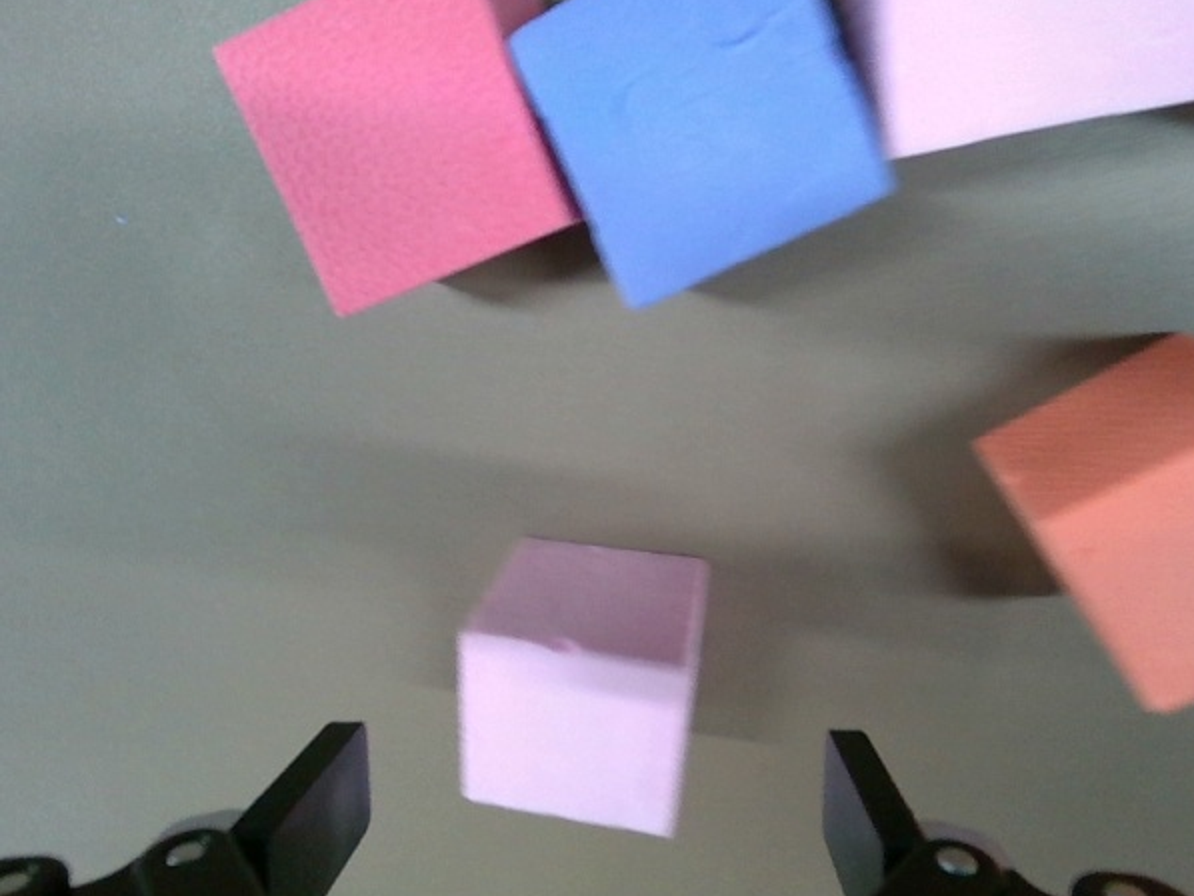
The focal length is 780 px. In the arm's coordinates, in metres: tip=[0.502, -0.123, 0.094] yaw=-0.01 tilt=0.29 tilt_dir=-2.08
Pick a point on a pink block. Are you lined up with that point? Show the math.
Pink block: at (583, 677)
Spot straight below the gripper: (632, 646)
Offset right in the image: about -0.012 m
Offset up in the image: about -0.006 m
Image right, in the arm's axes = (cos(yaw), sin(yaw)) = (cos(-0.01), sin(-0.01)) = (1.000, -0.010)
Image up, in the arm's axes = (-sin(yaw), cos(yaw)) = (0.010, 1.000)
Move = offset right * image right + offset up * image up = -0.012 * (1.000, -0.010) + (-0.006) * (0.010, 1.000) = (-0.012, -0.006) m
Goal = tip + move = (0.502, -0.123) + (-0.012, -0.006) = (0.490, -0.129) m
Length of the move = sqrt((-0.012)^2 + (-0.006)^2) = 0.013 m
Lined up (within 0.02 m)? 0.013 < 0.02, so yes
